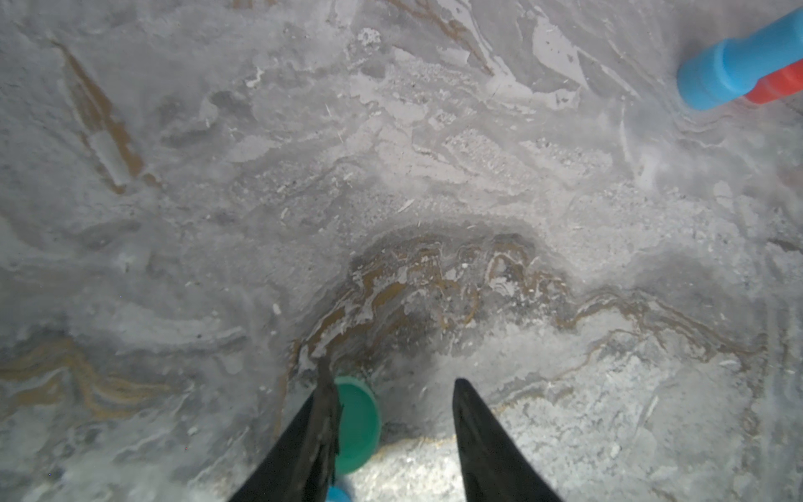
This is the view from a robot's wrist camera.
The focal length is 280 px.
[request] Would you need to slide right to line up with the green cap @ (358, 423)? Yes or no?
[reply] No
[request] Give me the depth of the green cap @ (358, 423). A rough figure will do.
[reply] Roughly 10 cm.
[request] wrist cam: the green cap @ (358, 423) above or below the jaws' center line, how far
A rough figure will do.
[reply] Jog 1 cm down.
